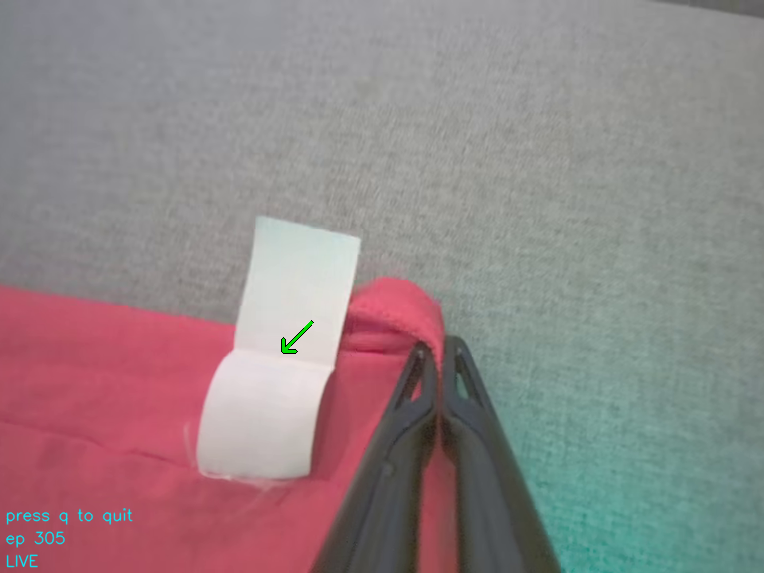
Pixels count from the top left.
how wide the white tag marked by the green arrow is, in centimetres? Something like 2.6 centimeters.
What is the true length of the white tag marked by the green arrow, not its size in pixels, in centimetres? Maybe 6.3 centimeters.
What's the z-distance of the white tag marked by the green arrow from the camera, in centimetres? 9.9 centimeters, roughly.
